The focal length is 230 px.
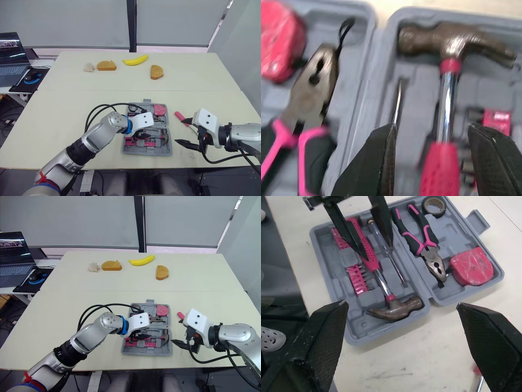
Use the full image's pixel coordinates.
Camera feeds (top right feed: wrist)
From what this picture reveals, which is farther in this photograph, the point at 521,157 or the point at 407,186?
the point at 407,186

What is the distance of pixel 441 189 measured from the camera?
12.0 centimetres

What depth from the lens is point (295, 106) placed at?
0.15 meters

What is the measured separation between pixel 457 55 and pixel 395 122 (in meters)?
0.06

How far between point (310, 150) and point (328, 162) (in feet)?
0.04

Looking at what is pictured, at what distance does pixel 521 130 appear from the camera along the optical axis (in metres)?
0.13

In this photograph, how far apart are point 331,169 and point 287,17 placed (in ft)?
0.35

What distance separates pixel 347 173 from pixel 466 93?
95 millimetres

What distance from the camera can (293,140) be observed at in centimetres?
14.3

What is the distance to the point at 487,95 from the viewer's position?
0.13 metres

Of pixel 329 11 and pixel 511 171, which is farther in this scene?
pixel 329 11

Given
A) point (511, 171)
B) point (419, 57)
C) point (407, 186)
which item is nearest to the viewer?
point (511, 171)

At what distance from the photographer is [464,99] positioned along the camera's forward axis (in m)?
0.14

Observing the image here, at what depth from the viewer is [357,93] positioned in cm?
14.3

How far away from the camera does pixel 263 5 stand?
0.17m

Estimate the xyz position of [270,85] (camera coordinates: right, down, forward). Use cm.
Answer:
(-8.0, -0.8, 15.9)

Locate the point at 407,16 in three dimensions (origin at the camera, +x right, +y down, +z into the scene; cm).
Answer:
(1.1, -5.4, 15.3)
